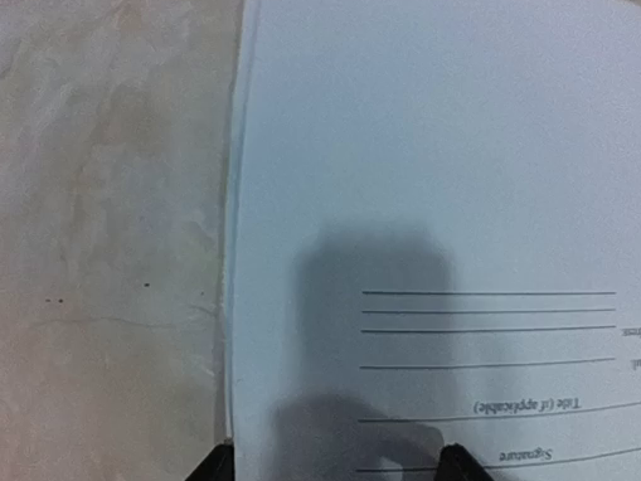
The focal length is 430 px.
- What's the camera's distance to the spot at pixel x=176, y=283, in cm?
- Relative to the camera, the spot at pixel x=176, y=283 sits at a depth of 10.2 cm.
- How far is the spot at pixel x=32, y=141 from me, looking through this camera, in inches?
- The range from the camera to the spot at pixel x=32, y=141 is 4.4 in.
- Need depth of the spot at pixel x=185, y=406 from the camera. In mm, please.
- The spot at pixel x=185, y=406 sits 97 mm from the camera.
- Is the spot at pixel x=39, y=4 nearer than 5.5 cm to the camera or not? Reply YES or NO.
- NO
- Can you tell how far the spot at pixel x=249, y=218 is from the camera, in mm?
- The camera is separated from the spot at pixel x=249, y=218 by 104 mm.
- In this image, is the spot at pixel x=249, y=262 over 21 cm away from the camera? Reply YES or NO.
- NO
